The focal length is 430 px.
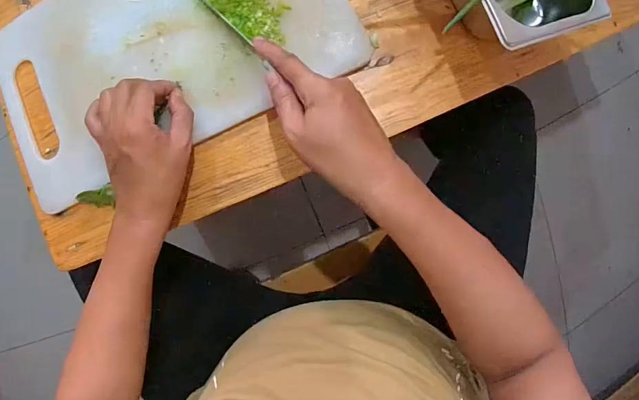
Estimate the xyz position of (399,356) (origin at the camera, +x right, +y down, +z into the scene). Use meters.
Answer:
(0.076, 0.135, 0.352)

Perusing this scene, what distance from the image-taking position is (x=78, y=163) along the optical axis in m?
0.397

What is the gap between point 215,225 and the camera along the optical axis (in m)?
1.040

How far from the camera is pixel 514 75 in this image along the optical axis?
1.451 feet

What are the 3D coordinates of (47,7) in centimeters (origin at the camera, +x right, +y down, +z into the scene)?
(-31.2, -23.7, 39.3)

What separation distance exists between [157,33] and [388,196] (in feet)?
0.943

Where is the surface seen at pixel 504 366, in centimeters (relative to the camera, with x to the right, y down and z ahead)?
(17.3, 14.2, 33.0)

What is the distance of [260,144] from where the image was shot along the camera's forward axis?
420 mm

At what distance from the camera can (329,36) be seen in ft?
1.338

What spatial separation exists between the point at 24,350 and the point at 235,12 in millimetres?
1274

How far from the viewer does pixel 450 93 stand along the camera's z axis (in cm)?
43.6

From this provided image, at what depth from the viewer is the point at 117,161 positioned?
13.46 inches

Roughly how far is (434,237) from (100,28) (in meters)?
0.400

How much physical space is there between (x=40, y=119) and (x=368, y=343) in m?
0.420

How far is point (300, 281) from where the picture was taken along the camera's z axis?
0.573m

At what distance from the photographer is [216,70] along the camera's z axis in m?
0.402

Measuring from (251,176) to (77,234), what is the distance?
20.4 centimetres

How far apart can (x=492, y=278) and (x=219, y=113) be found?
29.8cm
